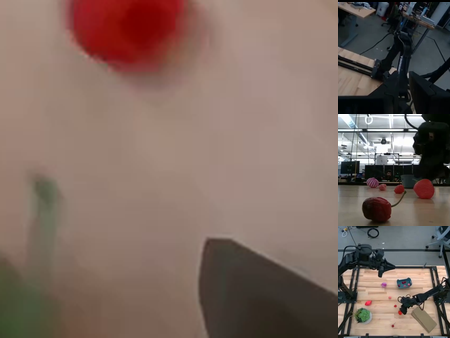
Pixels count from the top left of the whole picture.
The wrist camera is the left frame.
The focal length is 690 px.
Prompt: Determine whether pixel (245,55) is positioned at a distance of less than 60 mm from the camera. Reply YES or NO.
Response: NO.

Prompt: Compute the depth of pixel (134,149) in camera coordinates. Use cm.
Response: 14.6 cm.

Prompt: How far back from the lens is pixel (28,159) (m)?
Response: 0.153 m.

